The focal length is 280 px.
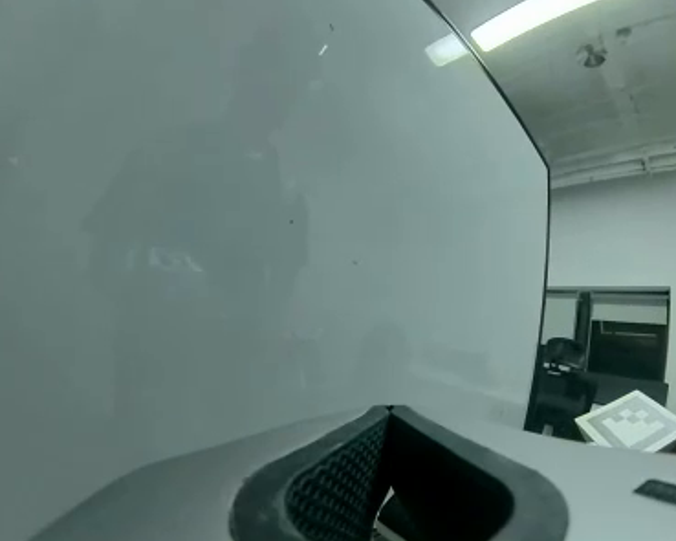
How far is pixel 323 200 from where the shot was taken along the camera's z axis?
9.49 inches

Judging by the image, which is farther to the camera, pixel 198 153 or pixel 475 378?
pixel 475 378

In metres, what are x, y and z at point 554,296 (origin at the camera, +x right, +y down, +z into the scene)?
(1.911, 0.237, 1.983)

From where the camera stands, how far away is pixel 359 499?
79 millimetres

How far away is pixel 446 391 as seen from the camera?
33.2cm

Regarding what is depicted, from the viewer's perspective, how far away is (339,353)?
24.8 cm

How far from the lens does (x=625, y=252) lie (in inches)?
59.02

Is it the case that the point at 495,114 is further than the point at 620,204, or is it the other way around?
the point at 620,204

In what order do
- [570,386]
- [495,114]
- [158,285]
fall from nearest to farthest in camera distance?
[158,285] < [495,114] < [570,386]

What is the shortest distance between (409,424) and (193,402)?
6.62 inches

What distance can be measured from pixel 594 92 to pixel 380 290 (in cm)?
260.0

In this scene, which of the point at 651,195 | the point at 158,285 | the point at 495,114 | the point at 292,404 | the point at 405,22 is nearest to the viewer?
the point at 158,285

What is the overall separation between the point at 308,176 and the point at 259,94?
3.17 inches

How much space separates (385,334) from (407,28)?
407 millimetres

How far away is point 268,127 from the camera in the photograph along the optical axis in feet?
0.699

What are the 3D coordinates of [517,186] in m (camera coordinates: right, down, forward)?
(0.358, -0.176, 0.470)

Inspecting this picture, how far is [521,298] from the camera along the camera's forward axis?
18.46 inches

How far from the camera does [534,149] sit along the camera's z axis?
542 mm

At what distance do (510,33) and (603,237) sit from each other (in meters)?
1.830

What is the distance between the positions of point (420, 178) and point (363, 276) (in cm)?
14.3

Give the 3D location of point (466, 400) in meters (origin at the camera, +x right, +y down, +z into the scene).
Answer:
(0.185, 0.198, 0.359)

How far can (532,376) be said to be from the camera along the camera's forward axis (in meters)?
0.514

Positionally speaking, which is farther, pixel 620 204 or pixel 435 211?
pixel 620 204
